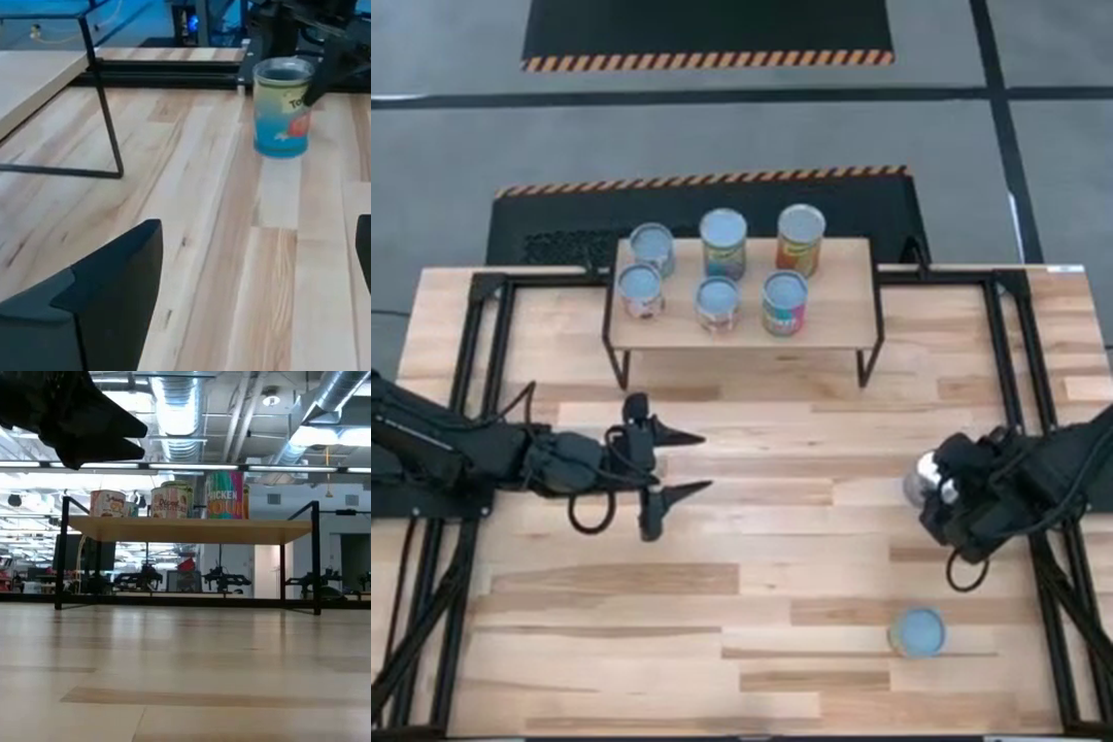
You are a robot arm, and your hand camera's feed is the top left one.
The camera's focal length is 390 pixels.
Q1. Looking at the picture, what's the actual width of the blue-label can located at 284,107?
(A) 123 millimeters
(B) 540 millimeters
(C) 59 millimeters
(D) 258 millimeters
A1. (C)

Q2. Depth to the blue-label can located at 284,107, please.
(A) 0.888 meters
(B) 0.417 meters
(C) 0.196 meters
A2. (B)

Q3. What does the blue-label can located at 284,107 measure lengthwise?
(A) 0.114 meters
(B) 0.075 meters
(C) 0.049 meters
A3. (A)

